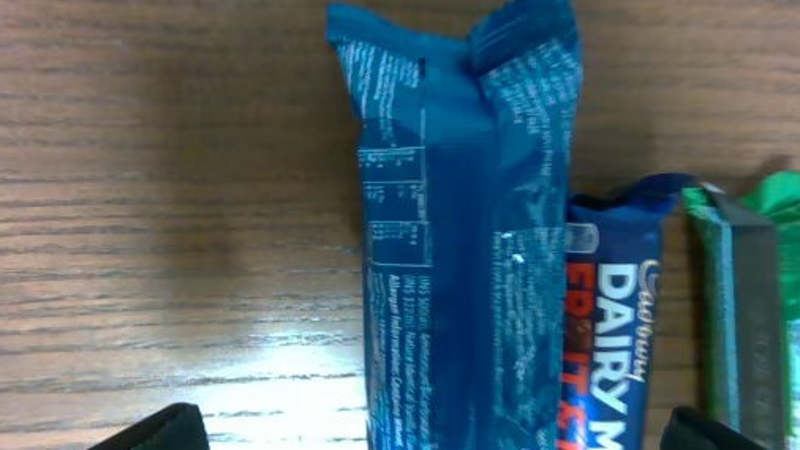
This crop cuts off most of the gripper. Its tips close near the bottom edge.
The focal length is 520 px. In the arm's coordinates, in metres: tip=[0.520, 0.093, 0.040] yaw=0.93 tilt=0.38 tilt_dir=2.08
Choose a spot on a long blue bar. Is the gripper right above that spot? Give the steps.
Long blue bar: pixel (457, 283)
Spot straight below the gripper: (419, 419)
Gap right in the image ≈ 0.007 m
Gap up in the image ≈ 0.027 m
Image right, in the arm's axes = (cos(yaw), sin(yaw)) = (cos(0.93), sin(0.93)) = (0.598, 0.802)
Image up, in the arm's axes = (-sin(yaw), cos(yaw)) = (-0.802, 0.598)
Move = gap right * image right + gap up * image up = 0.007 * (0.598, 0.802) + 0.027 * (-0.802, 0.598) = (-0.017, 0.022) m
New position = tip + move = (0.520, 0.093) + (-0.017, 0.022) = (0.503, 0.115) m
Length of the move = sqrt((-0.017)^2 + 0.022^2) = 0.028 m
Lined up (within 0.02 m)? 0.028 >= 0.02, so no
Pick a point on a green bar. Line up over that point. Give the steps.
Green bar: pixel (766, 330)
Spot straight below the gripper: (419, 419)
Gap right in the image ≈ 0.098 m
Gap up in the image ≈ 0.009 m
Image right, in the arm's axes = (cos(yaw), sin(yaw)) = (cos(0.93), sin(0.93)) = (0.598, 0.802)
Image up, in the arm's axes = (-sin(yaw), cos(yaw)) = (-0.802, 0.598)
Move = gap right * image right + gap up * image up = 0.098 * (0.598, 0.802) + 0.009 * (-0.802, 0.598) = (0.051, 0.084) m
New position = tip + move = (0.520, 0.093) + (0.051, 0.084) = (0.571, 0.177) m
Length of the move = sqrt(0.051^2 + 0.084^2) = 0.098 m
Lined up to begin with (within 0.02 m)? 0.098 >= 0.02, so no
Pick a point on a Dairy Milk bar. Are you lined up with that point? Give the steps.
Dairy Milk bar: pixel (607, 393)
Spot straight below the gripper: (419, 419)
Gap right in the image ≈ 0.052 m
Gap up in the image ≈ -0.006 m, after correcting for the viewing angle (in raw pixels, the point is above the landing spot)
Image right, in the arm's axes = (cos(yaw), sin(yaw)) = (cos(0.93), sin(0.93)) = (0.598, 0.802)
Image up, in the arm's axes = (-sin(yaw), cos(yaw)) = (-0.802, 0.598)
Move = gap right * image right + gap up * image up = 0.052 * (0.598, 0.802) + (-0.006) * (-0.802, 0.598) = (0.036, 0.038) m
New position = tip + move = (0.520, 0.093) + (0.036, 0.038) = (0.556, 0.131) m
Length of the move = sqrt(0.036^2 + 0.038^2) = 0.052 m
Lined up (within 0.02 m)? 0.052 >= 0.02, so no
